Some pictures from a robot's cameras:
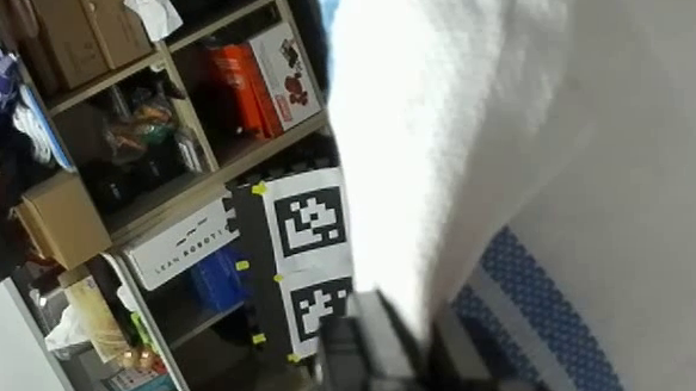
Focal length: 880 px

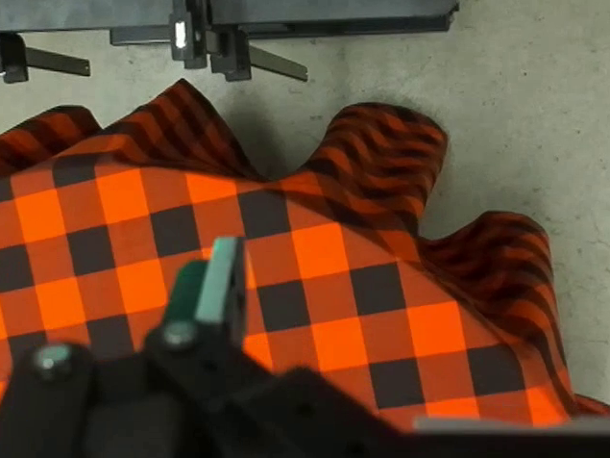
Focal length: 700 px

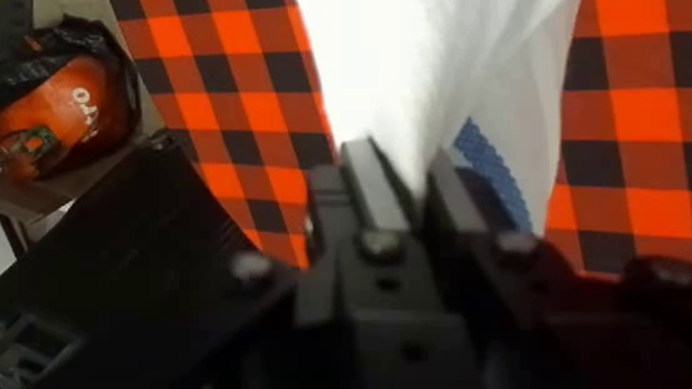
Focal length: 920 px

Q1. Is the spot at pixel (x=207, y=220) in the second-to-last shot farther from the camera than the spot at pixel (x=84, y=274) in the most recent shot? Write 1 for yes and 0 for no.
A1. 0

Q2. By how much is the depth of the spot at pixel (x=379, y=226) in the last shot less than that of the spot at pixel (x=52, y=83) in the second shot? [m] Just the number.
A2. 1.25

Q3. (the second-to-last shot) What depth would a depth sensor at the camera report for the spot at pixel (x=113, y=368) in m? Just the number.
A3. 0.12

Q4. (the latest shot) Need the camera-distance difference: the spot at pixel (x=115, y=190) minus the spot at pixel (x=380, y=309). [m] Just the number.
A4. 1.80

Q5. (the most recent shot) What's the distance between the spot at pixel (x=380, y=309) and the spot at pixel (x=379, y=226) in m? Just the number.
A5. 0.03

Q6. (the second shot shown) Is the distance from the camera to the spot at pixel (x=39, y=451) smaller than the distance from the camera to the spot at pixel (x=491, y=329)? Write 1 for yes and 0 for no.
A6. 1

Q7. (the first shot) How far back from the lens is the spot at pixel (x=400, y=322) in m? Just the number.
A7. 0.16

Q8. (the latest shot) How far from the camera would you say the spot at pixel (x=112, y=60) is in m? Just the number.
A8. 2.04

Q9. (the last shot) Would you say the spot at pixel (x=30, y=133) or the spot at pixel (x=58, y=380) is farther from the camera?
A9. spot at pixel (x=30, y=133)

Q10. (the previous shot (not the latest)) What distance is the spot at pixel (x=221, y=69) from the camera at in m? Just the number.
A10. 0.57

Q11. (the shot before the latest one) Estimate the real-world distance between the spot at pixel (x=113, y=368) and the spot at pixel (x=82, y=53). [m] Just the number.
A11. 1.37

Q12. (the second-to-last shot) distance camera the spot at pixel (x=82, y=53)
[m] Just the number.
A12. 1.37

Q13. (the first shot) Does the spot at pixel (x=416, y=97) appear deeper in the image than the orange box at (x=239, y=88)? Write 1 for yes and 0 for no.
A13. 0

